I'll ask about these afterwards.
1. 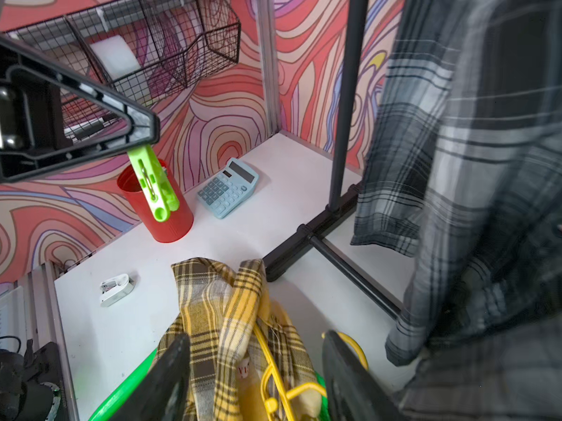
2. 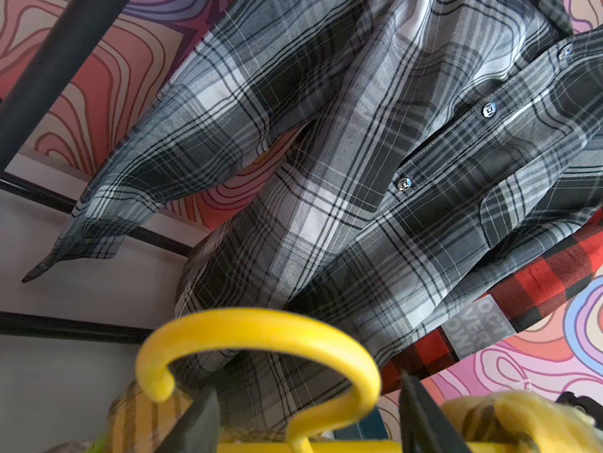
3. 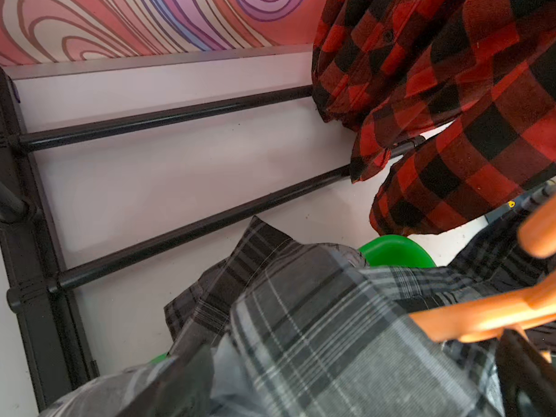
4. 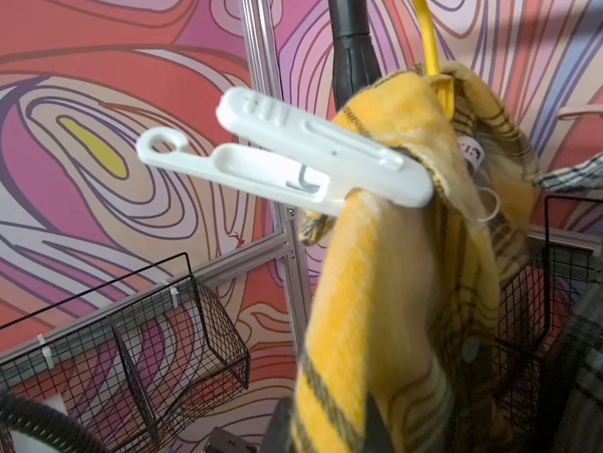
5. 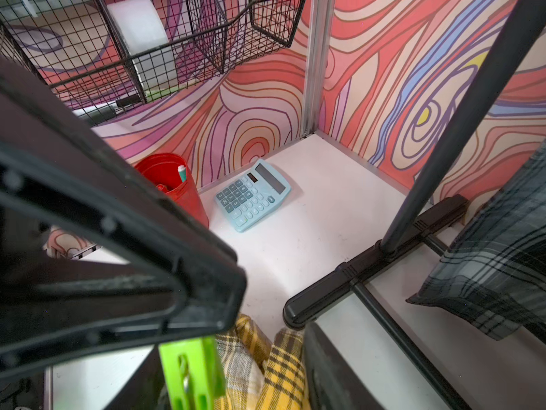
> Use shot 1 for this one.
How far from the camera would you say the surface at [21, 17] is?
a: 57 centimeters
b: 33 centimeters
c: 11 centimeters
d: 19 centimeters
b
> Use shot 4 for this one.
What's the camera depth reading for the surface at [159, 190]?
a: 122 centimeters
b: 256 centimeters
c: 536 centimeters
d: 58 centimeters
d
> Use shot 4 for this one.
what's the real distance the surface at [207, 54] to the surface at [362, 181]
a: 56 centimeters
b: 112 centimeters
a
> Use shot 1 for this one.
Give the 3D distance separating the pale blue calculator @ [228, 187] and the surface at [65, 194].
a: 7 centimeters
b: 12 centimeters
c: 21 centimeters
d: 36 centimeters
d
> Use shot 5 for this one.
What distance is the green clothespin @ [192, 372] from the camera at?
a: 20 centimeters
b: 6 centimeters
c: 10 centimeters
b
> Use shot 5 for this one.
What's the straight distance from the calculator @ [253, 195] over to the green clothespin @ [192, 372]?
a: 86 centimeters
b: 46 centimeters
b
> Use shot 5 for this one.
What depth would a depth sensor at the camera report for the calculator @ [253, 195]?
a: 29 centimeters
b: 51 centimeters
b
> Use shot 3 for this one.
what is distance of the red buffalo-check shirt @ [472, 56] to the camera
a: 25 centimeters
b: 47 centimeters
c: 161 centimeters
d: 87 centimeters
a
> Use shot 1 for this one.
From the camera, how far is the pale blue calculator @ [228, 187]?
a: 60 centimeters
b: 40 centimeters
a
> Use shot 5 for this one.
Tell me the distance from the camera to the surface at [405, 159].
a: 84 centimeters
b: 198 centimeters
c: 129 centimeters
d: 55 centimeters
d
